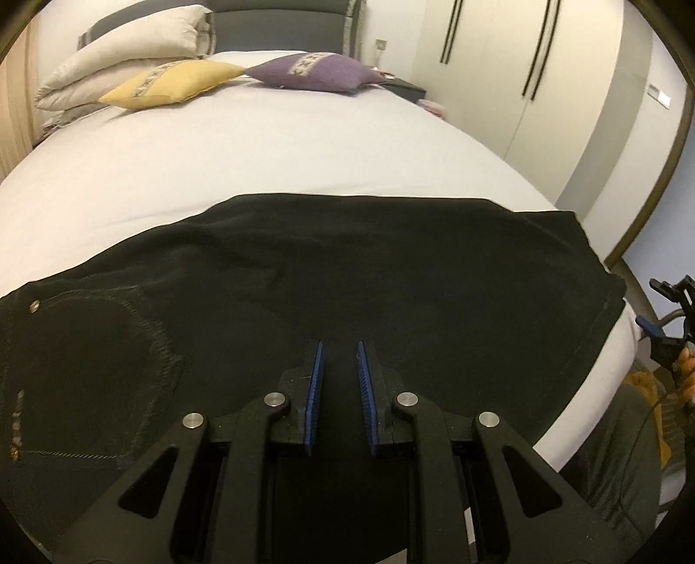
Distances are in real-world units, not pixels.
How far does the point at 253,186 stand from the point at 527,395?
290 millimetres

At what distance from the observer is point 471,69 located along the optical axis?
3.919 ft

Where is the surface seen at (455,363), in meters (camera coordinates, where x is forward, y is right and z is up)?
(0.139, 0.063, -0.046)

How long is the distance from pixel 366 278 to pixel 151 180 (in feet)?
0.94

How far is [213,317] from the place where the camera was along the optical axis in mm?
144

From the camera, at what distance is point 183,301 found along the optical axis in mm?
147

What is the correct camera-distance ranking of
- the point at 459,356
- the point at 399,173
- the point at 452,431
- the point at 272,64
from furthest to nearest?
the point at 272,64 → the point at 399,173 → the point at 459,356 → the point at 452,431

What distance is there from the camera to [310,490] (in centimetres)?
9.3

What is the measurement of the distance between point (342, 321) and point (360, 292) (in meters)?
0.02

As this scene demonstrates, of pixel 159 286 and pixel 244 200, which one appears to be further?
pixel 244 200

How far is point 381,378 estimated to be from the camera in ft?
0.30

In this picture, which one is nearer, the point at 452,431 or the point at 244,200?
the point at 452,431

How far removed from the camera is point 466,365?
13.8cm

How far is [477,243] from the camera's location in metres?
0.21

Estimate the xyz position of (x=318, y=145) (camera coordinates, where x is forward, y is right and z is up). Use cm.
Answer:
(34.4, -3.6, 19.3)

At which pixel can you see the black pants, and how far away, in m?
(348,269), 0.177 m

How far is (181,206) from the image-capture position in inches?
8.53

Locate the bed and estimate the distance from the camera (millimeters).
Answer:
[261,152], 310 millimeters

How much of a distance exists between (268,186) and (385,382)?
0.749 ft
